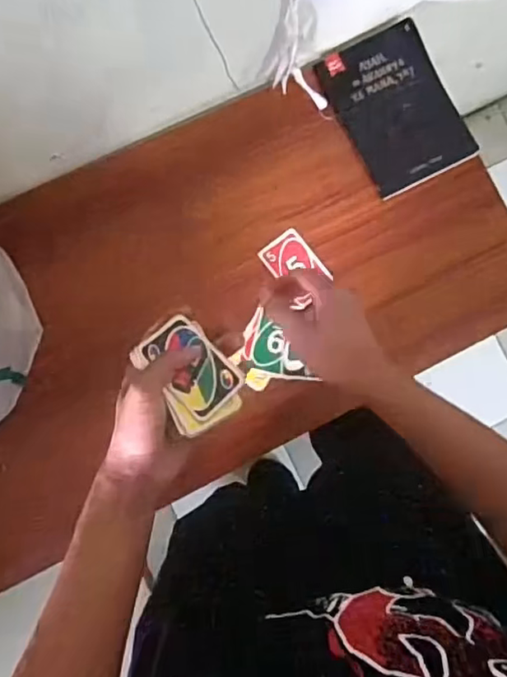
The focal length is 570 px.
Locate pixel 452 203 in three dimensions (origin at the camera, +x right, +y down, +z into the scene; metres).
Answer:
(0.245, -0.166, 0.680)

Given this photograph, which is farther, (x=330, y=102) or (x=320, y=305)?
(x=330, y=102)

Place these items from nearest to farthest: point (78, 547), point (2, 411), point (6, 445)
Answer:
point (78, 547), point (2, 411), point (6, 445)

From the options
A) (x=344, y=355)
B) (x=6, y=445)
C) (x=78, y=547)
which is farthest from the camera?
(x=6, y=445)

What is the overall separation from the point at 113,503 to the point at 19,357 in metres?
0.258

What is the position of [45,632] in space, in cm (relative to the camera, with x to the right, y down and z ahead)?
(-13.7, 19.3, 41.3)

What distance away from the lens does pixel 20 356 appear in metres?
0.649

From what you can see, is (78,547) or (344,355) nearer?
(78,547)

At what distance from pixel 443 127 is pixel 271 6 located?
10.49 inches

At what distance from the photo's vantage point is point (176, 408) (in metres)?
0.489

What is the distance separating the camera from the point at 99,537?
17.64 inches

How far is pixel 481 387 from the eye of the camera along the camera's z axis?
148.9 centimetres

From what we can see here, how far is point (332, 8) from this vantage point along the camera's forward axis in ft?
1.927

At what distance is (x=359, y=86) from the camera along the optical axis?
2.262 ft

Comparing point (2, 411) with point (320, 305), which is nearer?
point (320, 305)

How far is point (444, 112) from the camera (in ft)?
2.239

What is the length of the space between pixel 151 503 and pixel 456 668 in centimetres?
26.5

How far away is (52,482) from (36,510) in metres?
0.035

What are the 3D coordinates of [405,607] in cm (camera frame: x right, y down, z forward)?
(9.3, 16.1, 35.9)

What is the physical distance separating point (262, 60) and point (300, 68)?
3.45 inches

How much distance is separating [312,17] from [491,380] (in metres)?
1.138

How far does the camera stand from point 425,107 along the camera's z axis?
2.233 feet

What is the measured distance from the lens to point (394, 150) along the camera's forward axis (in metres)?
0.684
